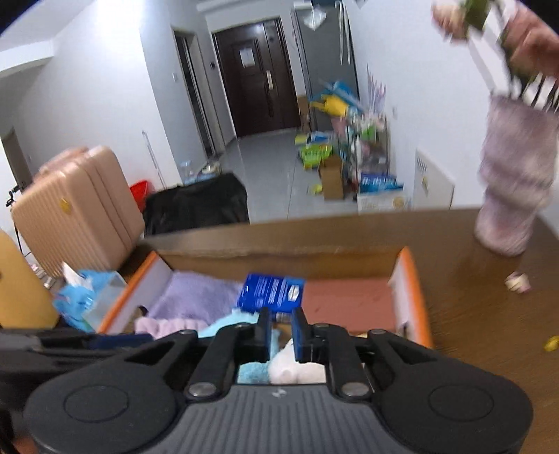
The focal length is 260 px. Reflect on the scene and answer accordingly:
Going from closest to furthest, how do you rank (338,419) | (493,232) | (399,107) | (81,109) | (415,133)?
(338,419) → (493,232) → (415,133) → (399,107) → (81,109)

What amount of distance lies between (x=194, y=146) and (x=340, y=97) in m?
1.847

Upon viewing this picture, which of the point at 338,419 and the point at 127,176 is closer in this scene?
the point at 338,419

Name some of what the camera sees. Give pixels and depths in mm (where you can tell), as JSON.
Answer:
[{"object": "black bag", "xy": [195, 202], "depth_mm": 1092}, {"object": "beige suitcase", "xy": [77, 206], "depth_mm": 329}, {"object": "blue plush", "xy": [227, 323]}, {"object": "box", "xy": [412, 279], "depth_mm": 227}]

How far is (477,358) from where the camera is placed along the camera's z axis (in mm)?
202

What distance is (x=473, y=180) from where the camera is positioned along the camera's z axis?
668mm

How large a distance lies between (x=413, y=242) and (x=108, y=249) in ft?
1.704

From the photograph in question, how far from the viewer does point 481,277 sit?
11.08 inches

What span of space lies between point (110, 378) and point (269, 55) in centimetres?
465.2

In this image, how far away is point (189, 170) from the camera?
2764mm

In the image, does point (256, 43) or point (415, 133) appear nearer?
point (415, 133)

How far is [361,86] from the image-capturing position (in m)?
2.032

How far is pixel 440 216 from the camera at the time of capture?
405 millimetres

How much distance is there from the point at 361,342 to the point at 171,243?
48.1 cm

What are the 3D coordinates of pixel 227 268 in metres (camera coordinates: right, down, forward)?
(-0.069, 0.020, 0.329)

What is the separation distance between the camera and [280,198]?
87.74 inches

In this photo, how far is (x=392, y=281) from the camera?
274 mm

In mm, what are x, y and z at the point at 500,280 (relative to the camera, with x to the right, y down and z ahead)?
(309, 40, 267)
